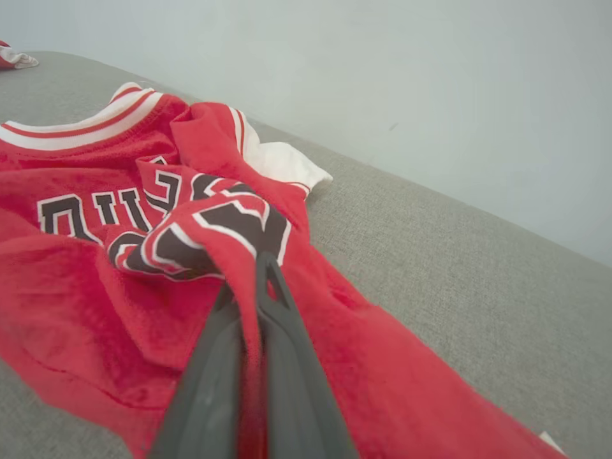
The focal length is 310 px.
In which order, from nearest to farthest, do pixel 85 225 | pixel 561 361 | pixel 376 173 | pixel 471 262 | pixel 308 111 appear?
pixel 85 225 < pixel 561 361 < pixel 471 262 < pixel 376 173 < pixel 308 111

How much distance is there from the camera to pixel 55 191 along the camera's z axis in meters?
0.17

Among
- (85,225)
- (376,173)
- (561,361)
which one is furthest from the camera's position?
(376,173)

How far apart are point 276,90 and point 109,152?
1.212 ft

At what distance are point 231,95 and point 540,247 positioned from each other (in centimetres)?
49.4

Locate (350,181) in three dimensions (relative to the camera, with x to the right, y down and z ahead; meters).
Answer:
(0.041, -0.043, 0.297)

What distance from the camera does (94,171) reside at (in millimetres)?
191

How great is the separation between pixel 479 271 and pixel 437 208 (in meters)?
0.08

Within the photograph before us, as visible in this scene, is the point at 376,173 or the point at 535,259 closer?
the point at 535,259

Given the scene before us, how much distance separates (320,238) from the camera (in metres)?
0.21

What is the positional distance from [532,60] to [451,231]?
26.6 cm

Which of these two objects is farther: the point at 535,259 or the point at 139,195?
the point at 535,259

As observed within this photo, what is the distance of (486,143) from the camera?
439mm

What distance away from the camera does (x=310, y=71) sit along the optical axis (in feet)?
1.59

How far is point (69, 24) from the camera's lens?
0.63 metres

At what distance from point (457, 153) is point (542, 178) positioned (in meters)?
0.10

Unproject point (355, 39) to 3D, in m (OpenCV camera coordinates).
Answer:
(0.065, -0.254, 0.445)

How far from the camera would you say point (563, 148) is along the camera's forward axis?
40.8cm

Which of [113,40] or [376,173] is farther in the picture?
[113,40]

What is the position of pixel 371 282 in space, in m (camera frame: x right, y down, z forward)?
(0.040, 0.032, 0.193)

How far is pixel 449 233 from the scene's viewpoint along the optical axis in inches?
10.23

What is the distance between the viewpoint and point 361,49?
0.45 m

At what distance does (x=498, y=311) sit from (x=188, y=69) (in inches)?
23.56
